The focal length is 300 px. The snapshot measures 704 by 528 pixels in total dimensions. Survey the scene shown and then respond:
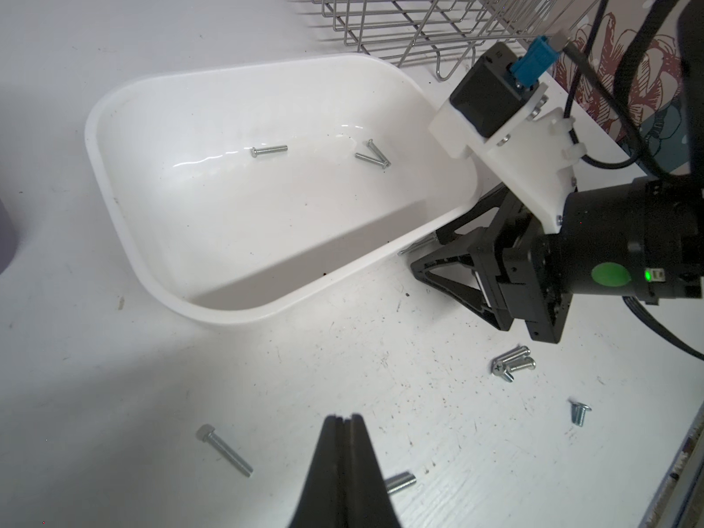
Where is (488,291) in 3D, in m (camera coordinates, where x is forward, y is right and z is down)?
(0.191, 0.086, 0.016)

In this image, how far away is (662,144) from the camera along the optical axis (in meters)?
0.50

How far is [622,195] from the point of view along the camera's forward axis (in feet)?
0.51

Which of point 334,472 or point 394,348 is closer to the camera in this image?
point 334,472

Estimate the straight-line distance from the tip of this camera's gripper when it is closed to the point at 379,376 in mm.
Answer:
118

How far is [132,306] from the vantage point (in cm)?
18.1

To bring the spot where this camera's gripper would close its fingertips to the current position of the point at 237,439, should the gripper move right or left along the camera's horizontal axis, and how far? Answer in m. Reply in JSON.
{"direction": "left", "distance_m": 0.063}

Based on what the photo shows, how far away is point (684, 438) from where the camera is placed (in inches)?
10.60

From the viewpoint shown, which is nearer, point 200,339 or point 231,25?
point 200,339

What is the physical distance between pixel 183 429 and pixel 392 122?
0.28 m

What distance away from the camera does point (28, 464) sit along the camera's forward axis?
0.461ft

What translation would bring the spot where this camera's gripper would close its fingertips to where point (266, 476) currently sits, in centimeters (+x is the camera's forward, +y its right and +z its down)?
(7.1, -4.5, 6.3)

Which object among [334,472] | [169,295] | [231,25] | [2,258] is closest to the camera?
[334,472]

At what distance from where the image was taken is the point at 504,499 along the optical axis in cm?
20.1

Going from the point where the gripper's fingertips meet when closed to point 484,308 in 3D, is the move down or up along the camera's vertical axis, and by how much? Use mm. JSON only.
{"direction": "up", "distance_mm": 20}

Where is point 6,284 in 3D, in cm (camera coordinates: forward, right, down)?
(16.6, -20.1, 1.1)

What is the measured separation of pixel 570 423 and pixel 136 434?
11.87 inches

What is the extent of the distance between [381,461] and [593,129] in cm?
56.5

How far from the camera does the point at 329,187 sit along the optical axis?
0.27 m

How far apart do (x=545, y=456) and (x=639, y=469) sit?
0.09 m

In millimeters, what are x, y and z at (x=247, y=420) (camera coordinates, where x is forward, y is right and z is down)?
(175, -62, 87)

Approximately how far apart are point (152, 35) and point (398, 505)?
43.0 cm

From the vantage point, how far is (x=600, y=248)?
15.6cm

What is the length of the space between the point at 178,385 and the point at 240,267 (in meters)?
0.08

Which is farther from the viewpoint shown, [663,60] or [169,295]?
[663,60]

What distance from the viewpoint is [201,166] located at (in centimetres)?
23.0

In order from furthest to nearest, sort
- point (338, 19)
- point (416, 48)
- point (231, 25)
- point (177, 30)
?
1. point (416, 48)
2. point (338, 19)
3. point (231, 25)
4. point (177, 30)
